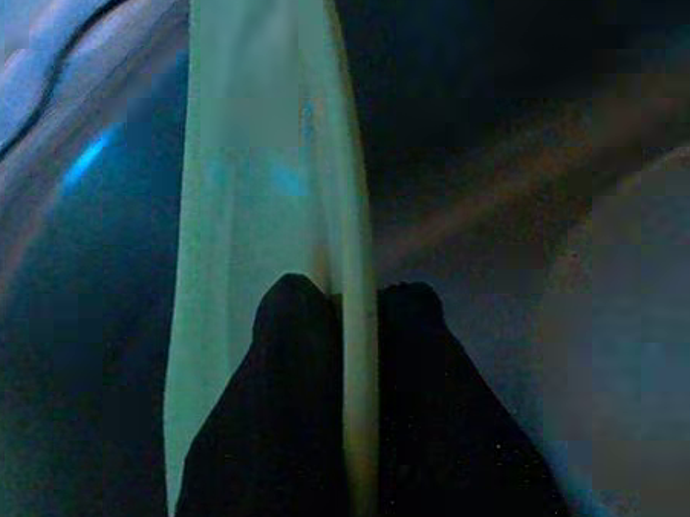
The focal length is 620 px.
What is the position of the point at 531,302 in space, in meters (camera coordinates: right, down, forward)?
(0.091, 0.021, 0.308)

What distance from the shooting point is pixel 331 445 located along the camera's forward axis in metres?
0.066

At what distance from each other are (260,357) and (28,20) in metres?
0.368

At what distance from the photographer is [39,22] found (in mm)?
355

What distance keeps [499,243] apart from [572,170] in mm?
51

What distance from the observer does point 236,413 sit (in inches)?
2.63

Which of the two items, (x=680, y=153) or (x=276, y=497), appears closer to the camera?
(x=276, y=497)

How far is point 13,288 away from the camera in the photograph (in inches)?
12.29

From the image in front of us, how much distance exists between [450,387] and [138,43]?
0.310 meters

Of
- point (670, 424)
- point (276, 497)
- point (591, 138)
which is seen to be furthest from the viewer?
point (591, 138)

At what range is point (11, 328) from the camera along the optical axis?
30.4cm

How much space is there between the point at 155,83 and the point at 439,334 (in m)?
0.265

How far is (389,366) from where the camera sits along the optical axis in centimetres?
7.1

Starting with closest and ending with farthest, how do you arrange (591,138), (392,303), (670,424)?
(392,303), (670,424), (591,138)

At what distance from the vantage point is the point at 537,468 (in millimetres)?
64

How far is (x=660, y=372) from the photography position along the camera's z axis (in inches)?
10.37

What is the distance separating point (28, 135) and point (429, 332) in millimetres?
392

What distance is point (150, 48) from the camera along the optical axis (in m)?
0.306

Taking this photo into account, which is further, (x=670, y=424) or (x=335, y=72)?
(x=670, y=424)

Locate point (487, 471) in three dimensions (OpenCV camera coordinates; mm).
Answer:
(14, 21, 61)

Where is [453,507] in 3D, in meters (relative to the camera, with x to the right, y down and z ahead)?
(0.010, 0.024, 0.060)

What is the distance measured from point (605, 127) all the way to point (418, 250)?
4.51 inches
